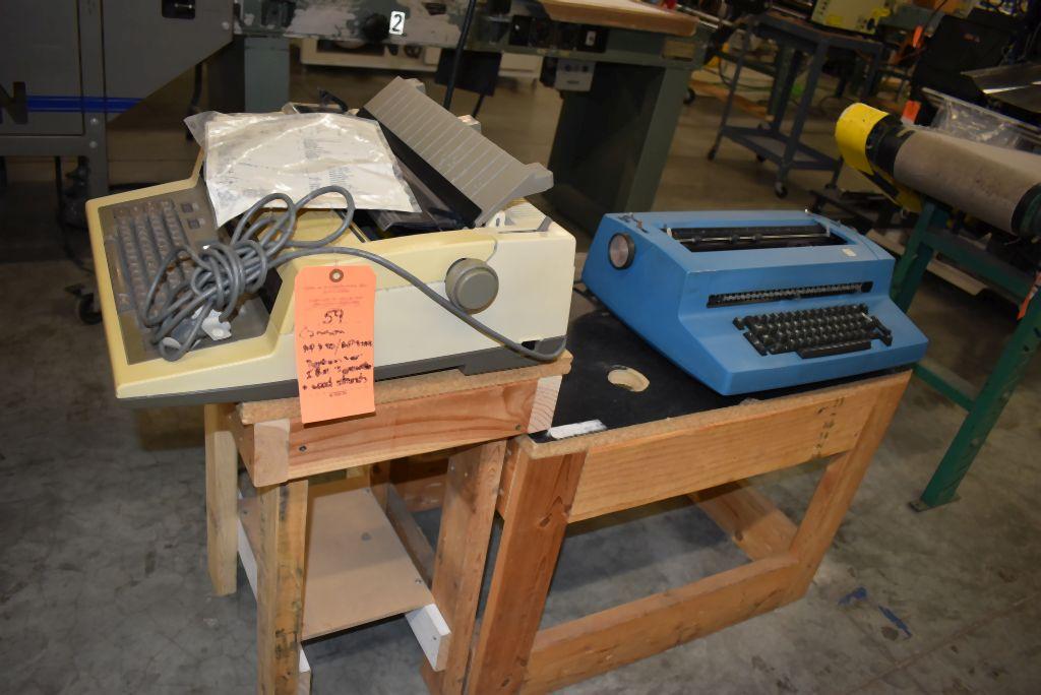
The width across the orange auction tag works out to 0.07m.
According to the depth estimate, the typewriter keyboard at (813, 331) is 1.62m from the camera.
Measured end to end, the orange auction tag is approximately 0.15m.
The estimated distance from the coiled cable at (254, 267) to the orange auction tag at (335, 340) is 0.11m.
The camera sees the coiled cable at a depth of 1.19m.
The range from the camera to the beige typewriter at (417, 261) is 1.21m.
